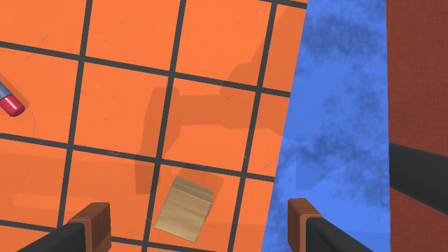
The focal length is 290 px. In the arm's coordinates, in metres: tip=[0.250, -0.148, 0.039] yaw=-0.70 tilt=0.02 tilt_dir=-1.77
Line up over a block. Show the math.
Block: pixel (184, 209)
Spot straight below the gripper: (201, 209)
Gap right in the image ≈ -0.010 m
Gap up in the image ≈ -0.001 m
Image right, in the arm's axes = (cos(yaw), sin(yaw)) = (cos(-0.70), sin(-0.70)) = (0.765, -0.644)
Image up, in the arm's axes = (-sin(yaw), cos(yaw)) = (0.644, 0.765)
Move = gap right × image right + gap up × image up = -0.010 × (0.765, -0.644) + (-0.001) × (0.644, 0.765) = (-0.008, 0.006) m
Target = tip + move = (0.250, -0.148) + (-0.008, 0.006) = (0.242, -0.142) m
Distance to move = √((-0.008)² + 0.006²) = 0.010 m
Already lined up (within 0.02 m)? 0.010 < 0.02, so yes
